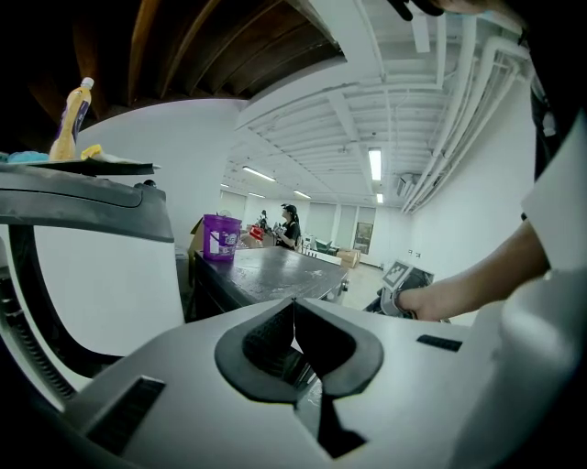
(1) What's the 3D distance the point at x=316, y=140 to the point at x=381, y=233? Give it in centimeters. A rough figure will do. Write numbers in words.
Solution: three hundred ninety-eight centimetres
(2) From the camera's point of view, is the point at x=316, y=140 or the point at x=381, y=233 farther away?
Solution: the point at x=381, y=233
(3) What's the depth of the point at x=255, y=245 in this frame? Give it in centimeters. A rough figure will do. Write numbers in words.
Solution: ninety-seven centimetres
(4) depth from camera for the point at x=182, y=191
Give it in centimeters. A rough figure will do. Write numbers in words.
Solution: one hundred ten centimetres
